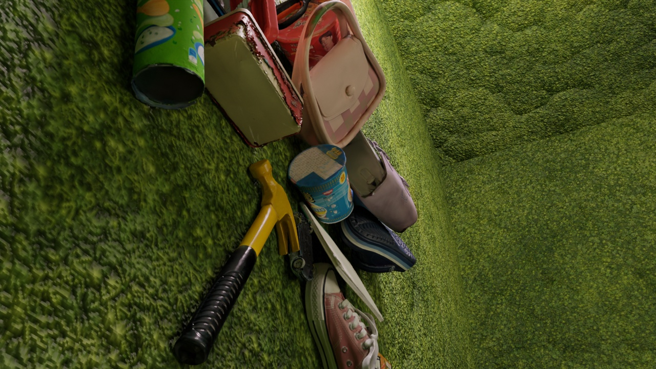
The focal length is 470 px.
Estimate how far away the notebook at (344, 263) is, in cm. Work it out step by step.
Opposite edges: (300, 202), (380, 321)
Physical size parallel to the image plane ≈ 24.1 cm
Apparent size = sqrt((380 - 300)^2 + (321 - 202)^2) = 143 px
Depth = focal length * physical size / apparent size = 470 * 24.1 / 143 = 79.2 cm
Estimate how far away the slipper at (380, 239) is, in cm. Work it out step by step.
Opposite edges: (344, 219), (403, 271)
Physical size parallel to the image plane ≈ 15.9 cm
Apparent size = sqrt((403 - 344)^2 + (271 - 219)^2) = 79 px
Depth = focal length * physical size / apparent size = 470 * 15.9 / 79 = 94.6 cm
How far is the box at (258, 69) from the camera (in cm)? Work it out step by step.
Opposite edges: (210, 21), (279, 139)
Physical size parallel to the image plane ≈ 17.6 cm
Apparent size = sqrt((279 - 210)^2 + (139 - 21)^2) = 137 px
Depth = focal length * physical size / apparent size = 470 * 17.6 / 137 = 60.4 cm
